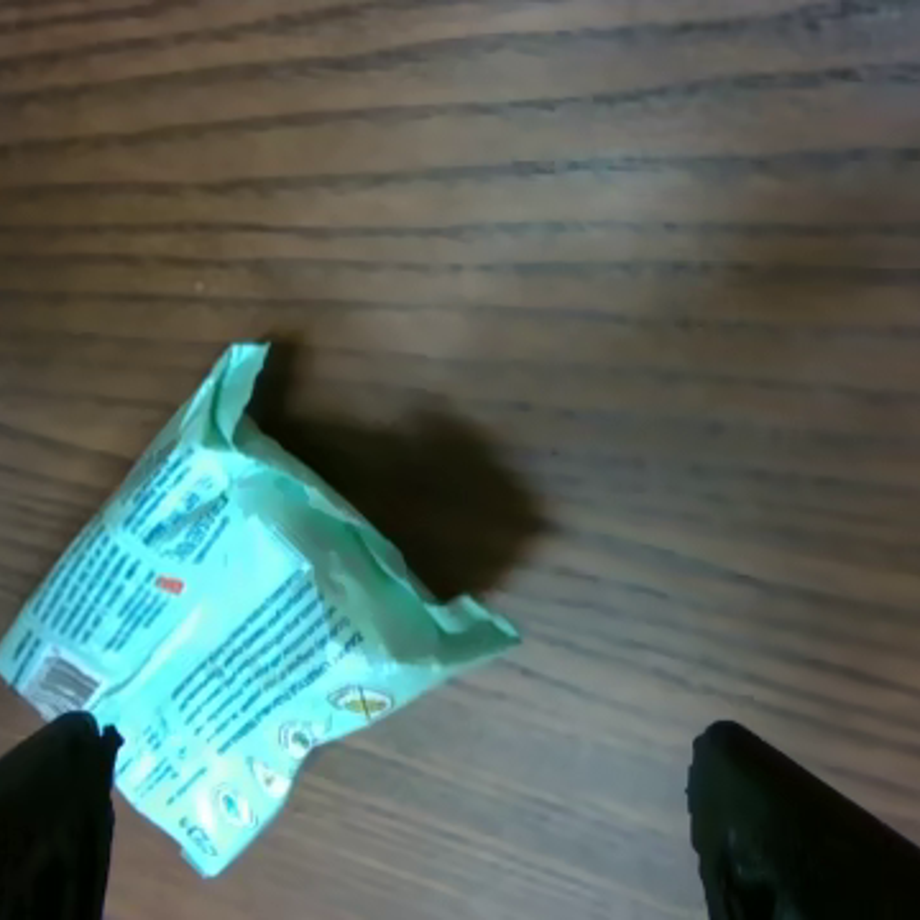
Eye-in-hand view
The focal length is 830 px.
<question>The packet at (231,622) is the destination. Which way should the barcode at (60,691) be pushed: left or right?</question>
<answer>right</answer>
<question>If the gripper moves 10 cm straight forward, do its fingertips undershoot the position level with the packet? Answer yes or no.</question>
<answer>no</answer>
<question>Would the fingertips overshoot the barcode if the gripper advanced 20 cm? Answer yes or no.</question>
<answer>yes</answer>
